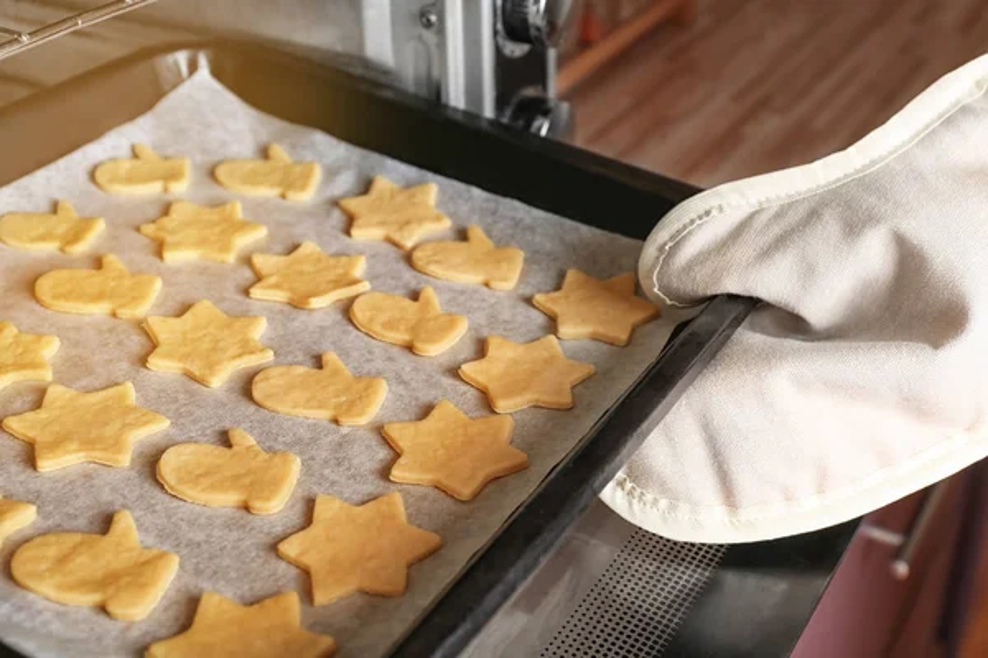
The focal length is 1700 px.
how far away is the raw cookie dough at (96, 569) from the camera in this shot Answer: 62.2 cm
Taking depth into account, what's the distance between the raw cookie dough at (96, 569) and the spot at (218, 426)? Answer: 9.5 cm
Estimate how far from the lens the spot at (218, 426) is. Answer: 69.8 cm
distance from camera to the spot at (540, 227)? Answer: 81.7 cm
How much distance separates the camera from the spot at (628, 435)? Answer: 62.5 cm
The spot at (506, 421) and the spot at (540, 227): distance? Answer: 14.6 cm
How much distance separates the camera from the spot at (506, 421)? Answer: 70.1 cm
